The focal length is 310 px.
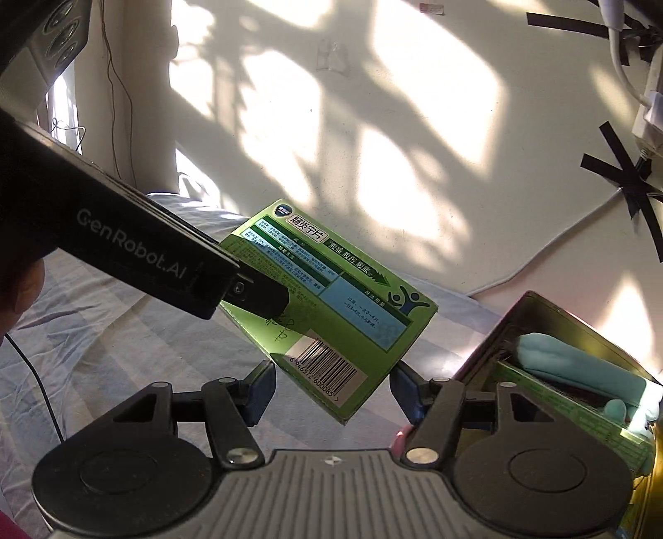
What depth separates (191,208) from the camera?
1.918ft

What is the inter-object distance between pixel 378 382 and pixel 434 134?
0.332 m

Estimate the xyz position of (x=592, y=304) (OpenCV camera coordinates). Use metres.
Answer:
(0.373, 0.018, 0.334)

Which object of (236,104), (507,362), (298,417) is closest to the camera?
(298,417)

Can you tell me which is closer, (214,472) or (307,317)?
(214,472)

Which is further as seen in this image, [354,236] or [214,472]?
[354,236]

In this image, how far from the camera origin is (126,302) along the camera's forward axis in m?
0.348

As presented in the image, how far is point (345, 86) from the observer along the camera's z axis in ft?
1.154

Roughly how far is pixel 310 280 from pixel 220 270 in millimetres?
54

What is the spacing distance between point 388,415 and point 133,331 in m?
0.307

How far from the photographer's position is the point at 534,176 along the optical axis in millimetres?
302

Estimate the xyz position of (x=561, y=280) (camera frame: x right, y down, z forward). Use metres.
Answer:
(0.315, -0.016, 0.348)

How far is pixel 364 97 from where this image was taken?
351 mm

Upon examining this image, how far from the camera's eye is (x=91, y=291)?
0.354 metres

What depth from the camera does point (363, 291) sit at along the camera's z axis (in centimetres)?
14.2

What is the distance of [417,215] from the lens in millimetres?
415

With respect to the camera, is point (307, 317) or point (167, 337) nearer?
point (307, 317)

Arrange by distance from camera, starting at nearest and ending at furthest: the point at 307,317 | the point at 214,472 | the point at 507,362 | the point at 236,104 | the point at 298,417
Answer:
the point at 214,472 → the point at 307,317 → the point at 298,417 → the point at 507,362 → the point at 236,104

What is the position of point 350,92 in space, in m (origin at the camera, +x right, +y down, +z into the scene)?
(0.019, -0.270, 0.355)

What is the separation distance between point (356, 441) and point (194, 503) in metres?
0.232

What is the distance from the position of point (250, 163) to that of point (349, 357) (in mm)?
474

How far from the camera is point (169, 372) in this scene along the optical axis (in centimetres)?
27.8

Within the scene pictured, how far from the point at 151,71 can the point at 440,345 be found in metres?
0.791
